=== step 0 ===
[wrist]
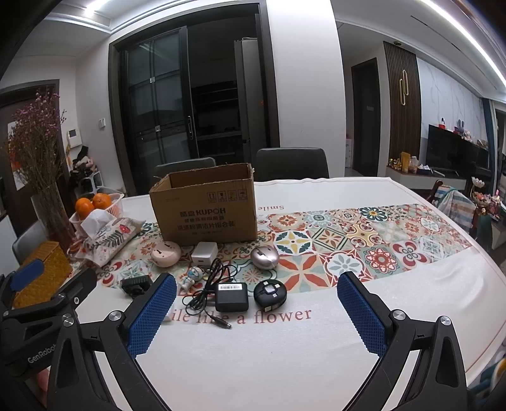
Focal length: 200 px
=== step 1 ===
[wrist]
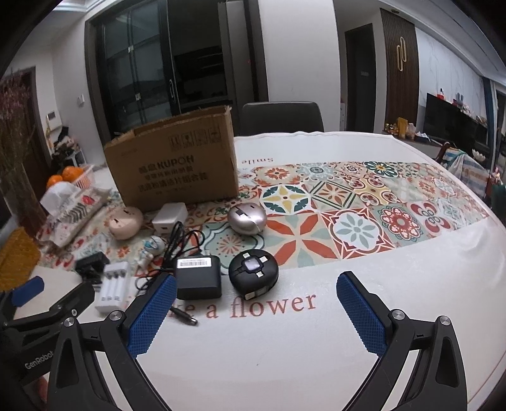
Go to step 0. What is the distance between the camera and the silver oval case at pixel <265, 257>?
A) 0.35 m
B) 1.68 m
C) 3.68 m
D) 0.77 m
A) 0.35 m
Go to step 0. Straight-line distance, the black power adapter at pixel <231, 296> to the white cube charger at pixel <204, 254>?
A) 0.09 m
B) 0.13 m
B) 0.13 m
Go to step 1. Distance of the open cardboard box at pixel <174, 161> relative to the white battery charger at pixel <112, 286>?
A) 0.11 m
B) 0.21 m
B) 0.21 m
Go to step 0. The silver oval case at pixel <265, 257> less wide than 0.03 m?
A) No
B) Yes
A) No
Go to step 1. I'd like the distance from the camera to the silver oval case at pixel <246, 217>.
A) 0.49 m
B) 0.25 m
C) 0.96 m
B) 0.25 m
